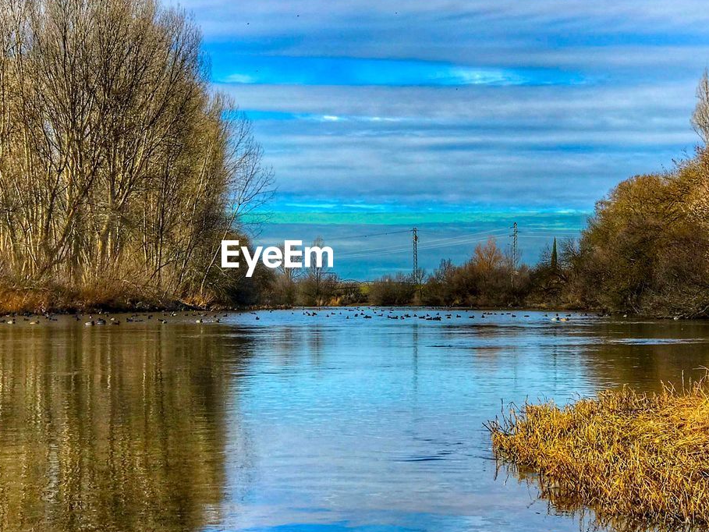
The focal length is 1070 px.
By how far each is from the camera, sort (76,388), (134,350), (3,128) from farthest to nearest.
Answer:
(3,128)
(134,350)
(76,388)

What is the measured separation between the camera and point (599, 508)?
8440 mm

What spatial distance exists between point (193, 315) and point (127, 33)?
45.6 feet

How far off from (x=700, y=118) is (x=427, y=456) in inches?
1759

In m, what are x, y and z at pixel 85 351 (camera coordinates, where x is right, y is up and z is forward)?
(-6.24, -1.98, 24.84)

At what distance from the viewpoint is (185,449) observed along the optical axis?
11.0 meters

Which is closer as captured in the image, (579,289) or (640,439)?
(640,439)

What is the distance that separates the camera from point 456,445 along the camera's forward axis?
37.6ft

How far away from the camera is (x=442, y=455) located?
10.8 meters

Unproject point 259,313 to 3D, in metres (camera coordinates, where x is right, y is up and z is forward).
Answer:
(-5.50, -2.73, 62.02)

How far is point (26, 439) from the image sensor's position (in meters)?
11.4

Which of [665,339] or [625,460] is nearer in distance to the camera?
[625,460]

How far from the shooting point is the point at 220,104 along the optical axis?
227ft

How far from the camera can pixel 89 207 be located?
52.7 meters

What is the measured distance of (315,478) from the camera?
374 inches

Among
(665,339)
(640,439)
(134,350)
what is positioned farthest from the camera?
(665,339)

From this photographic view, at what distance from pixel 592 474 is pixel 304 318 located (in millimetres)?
45754

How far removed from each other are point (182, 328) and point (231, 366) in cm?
1640

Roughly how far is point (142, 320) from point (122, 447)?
33.6 meters

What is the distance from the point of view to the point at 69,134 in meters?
50.3

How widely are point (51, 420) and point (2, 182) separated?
40463mm

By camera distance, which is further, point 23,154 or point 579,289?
point 579,289

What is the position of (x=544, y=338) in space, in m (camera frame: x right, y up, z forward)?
(5.88, -2.25, 33.28)
